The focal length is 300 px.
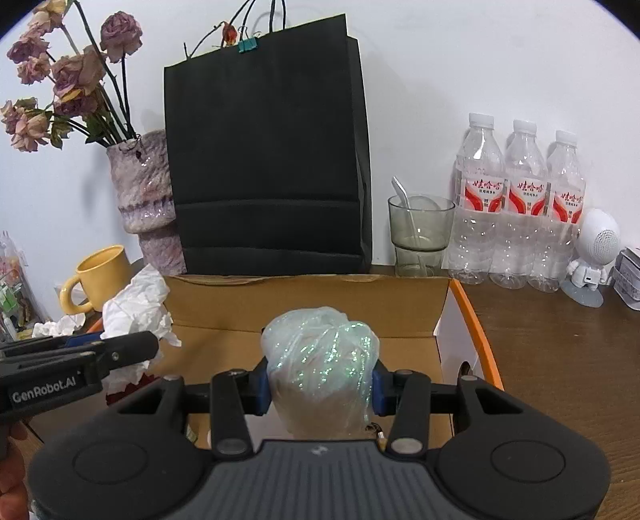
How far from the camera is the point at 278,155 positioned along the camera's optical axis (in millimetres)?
294

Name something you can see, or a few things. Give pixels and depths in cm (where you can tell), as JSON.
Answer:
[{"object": "iridescent plastic wad", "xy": [320, 352], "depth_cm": 11.8}, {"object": "box", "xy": [472, 320], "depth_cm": 19.6}, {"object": "glass", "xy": [420, 236]}, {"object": "white figurine", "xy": [592, 256]}]

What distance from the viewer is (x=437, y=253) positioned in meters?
0.345

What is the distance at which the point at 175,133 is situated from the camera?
1.011 ft

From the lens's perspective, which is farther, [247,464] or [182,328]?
[182,328]

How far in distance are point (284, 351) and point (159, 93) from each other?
528 millimetres

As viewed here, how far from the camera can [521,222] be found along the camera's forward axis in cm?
30.6

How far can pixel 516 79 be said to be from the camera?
0.250 meters

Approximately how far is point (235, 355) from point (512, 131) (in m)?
0.436

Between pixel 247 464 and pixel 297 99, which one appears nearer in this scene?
pixel 247 464

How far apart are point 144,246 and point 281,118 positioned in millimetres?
307

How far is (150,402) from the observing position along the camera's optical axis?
0.242 ft

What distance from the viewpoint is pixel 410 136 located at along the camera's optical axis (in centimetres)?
34.4

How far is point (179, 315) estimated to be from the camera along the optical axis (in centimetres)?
32.6

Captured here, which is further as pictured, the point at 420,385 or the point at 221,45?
the point at 221,45

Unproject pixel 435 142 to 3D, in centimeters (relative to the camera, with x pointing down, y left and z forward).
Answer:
(-19.2, -15.1, 33.7)

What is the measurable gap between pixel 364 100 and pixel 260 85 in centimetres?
12.4

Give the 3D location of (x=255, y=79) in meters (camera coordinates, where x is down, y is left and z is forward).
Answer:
(-0.227, 0.072, 0.259)
